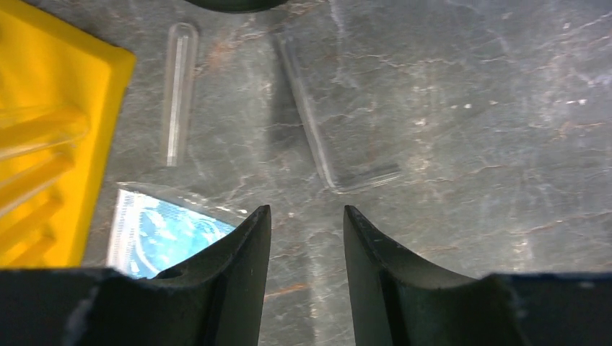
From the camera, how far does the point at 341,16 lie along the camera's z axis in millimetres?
151

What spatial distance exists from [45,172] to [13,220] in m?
0.060

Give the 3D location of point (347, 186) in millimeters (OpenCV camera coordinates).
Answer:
(23, 8, 193)

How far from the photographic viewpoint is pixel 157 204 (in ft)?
0.657

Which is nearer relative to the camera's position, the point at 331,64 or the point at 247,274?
the point at 247,274

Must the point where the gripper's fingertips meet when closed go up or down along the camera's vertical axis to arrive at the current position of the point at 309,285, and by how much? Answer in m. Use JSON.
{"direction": "down", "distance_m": 0.064}

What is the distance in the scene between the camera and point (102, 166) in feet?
0.614

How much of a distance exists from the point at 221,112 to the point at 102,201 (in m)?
0.105

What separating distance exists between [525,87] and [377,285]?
0.152m

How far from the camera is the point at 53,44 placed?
14.5cm

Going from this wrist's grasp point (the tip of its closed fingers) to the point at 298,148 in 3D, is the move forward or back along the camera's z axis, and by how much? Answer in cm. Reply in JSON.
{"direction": "forward", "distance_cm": 3.3}

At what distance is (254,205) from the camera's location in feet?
0.661

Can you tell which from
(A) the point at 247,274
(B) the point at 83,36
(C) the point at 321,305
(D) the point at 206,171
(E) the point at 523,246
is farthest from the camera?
(C) the point at 321,305

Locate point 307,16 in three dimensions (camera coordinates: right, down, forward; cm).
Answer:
(-0.2, -7.6, 15.1)

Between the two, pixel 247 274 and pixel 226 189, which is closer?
pixel 247 274

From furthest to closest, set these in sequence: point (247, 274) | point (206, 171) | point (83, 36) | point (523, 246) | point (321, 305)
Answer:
point (321, 305) > point (523, 246) > point (206, 171) > point (83, 36) > point (247, 274)

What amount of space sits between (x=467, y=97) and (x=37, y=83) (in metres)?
0.221

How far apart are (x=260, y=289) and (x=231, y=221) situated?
99 millimetres

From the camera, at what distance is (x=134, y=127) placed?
178mm

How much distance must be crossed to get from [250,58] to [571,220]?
0.224 metres

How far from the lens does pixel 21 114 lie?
0.138 metres

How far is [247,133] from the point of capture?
0.587ft

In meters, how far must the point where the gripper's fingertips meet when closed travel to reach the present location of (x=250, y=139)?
0.060

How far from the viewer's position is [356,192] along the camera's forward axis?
0.195 metres

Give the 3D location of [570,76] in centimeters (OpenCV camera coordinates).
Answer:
(13.5, -5.1, 16.1)

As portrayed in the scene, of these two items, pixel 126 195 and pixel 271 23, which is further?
pixel 126 195

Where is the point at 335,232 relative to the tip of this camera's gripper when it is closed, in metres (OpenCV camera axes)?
(0.018, 0.021, 0.060)
